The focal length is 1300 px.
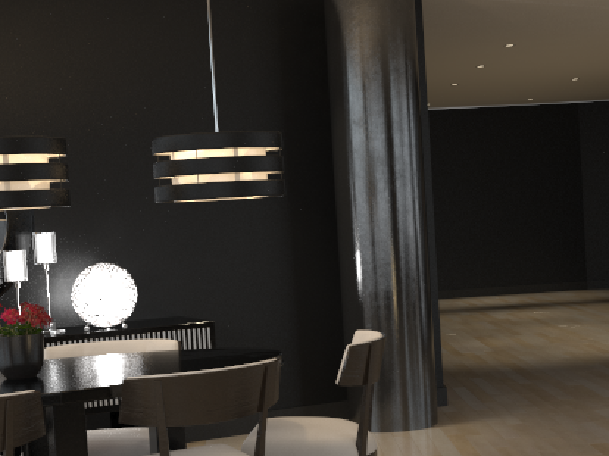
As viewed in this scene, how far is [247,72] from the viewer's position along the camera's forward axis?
811cm

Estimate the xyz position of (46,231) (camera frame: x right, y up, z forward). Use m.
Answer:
(-1.47, -0.02, 7.60)

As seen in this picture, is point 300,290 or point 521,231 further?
point 521,231

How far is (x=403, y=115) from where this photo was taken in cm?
776

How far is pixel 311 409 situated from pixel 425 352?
89 cm

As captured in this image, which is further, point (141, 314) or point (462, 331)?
point (462, 331)

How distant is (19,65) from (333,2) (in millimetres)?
1845

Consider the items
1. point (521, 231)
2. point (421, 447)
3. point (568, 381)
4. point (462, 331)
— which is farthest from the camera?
point (521, 231)

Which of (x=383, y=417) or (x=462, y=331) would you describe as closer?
(x=383, y=417)

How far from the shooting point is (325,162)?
8308mm

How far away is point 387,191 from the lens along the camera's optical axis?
7.72 m

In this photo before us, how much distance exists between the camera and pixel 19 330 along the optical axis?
16.7 ft

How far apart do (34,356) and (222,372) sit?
85 cm

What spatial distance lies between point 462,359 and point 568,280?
7969mm

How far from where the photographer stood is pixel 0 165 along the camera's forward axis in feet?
15.9

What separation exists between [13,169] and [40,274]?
2.80 m

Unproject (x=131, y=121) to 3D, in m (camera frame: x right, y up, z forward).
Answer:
(-1.01, 0.63, 7.81)

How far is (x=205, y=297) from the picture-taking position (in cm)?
797

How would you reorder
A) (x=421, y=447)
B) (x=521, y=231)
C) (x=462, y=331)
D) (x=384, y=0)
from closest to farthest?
1. (x=421, y=447)
2. (x=384, y=0)
3. (x=462, y=331)
4. (x=521, y=231)

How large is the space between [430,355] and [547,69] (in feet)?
22.1

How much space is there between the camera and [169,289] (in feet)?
25.9

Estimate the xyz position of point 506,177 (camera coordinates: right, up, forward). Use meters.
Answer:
(2.93, 0.74, 18.68)

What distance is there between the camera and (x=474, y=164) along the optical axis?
18.7m
